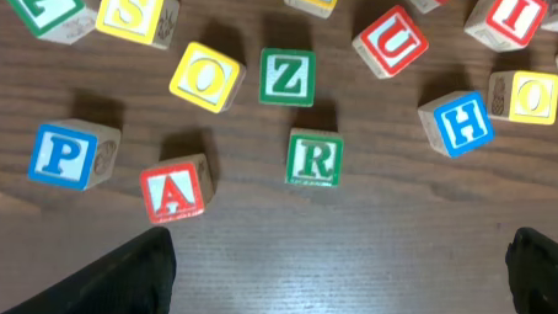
- From the fingertips, how far forward (along the gripper axis) is the blue-lettered cube at column 74, row 152 (mm)?
- 105 mm
- You're trying to reach the blue-lettered cube at column 74, row 152. Move left or right?
- left
